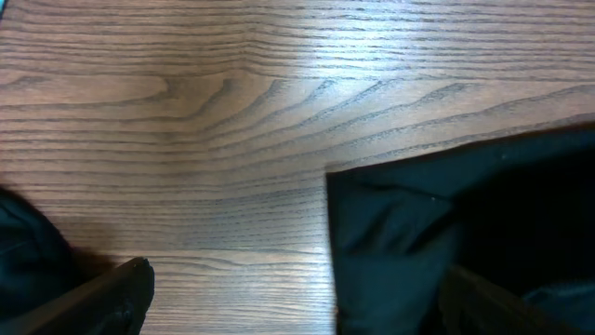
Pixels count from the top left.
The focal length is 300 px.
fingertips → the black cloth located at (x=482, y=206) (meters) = 0.18
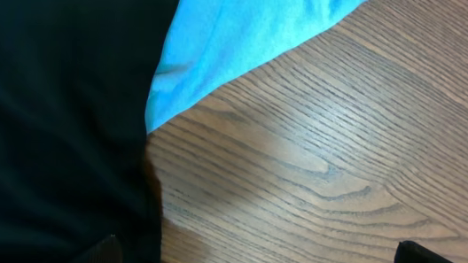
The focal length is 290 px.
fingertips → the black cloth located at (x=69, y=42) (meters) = 0.17
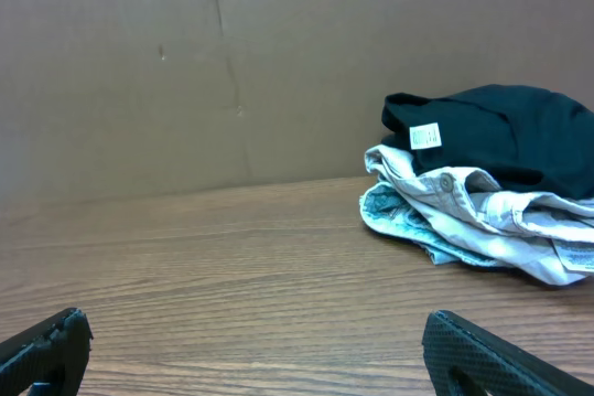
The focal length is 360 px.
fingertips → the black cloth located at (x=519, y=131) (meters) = 0.43
